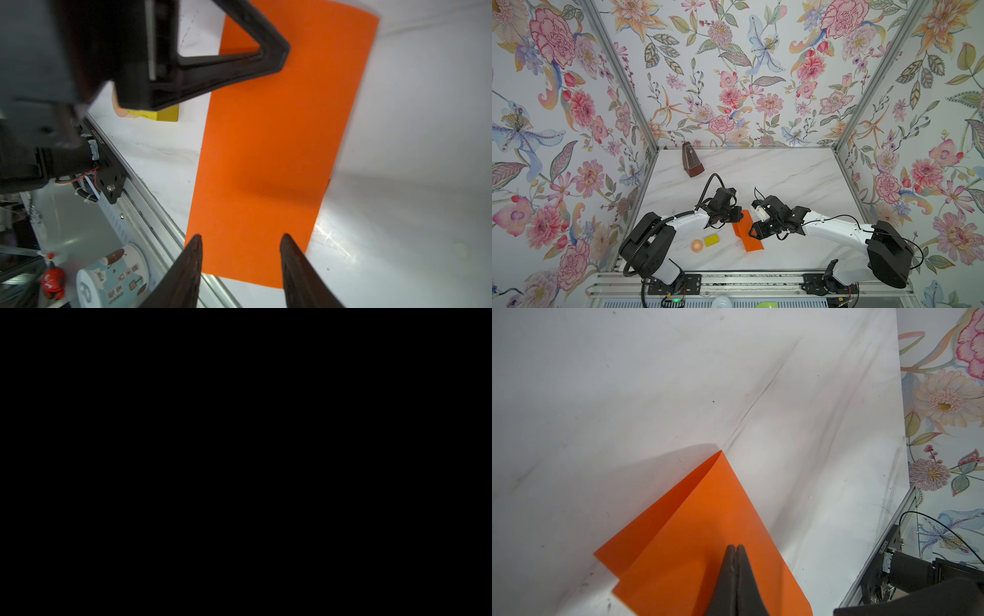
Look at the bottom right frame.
Operator: How far must I push the gripper forward so the fingertips line up with the paper at (705, 534) in centimetres?
Robot: The approach-axis offset between the TCP and the paper at (705, 534) is 1.8 centimetres.
Operator: Sideways adjustment for the paper at (705, 534) in centimetres?
Robot: The arm's lateral step to align the jaws with the paper at (705, 534) is 1.9 centimetres left.
